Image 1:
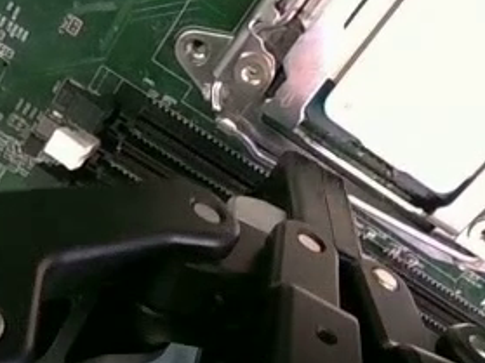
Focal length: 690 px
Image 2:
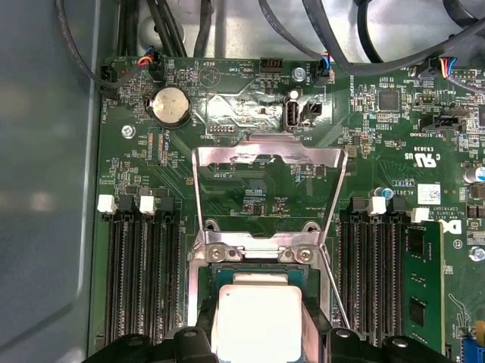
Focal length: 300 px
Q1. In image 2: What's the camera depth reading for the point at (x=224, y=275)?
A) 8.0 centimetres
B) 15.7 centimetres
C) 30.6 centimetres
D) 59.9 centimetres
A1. B

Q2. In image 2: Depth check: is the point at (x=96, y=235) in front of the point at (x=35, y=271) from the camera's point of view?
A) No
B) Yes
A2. A

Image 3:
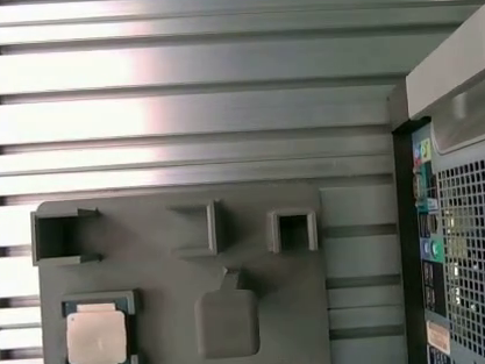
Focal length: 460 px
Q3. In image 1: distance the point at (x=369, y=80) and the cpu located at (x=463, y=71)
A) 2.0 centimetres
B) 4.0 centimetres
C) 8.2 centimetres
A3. A

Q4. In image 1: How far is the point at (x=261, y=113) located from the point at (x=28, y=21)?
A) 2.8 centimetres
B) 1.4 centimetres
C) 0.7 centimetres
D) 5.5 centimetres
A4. D

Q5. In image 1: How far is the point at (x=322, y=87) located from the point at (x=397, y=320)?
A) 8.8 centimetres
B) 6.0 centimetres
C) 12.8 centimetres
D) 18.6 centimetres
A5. B

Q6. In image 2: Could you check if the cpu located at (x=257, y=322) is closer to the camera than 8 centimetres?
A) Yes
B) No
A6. B

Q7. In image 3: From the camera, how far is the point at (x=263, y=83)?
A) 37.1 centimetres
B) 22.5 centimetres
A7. A

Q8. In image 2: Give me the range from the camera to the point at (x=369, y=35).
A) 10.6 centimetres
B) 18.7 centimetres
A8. B

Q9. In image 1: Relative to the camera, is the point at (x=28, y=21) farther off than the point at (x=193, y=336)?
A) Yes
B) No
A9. A

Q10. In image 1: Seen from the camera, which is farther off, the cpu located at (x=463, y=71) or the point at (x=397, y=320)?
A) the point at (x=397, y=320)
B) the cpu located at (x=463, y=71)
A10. B

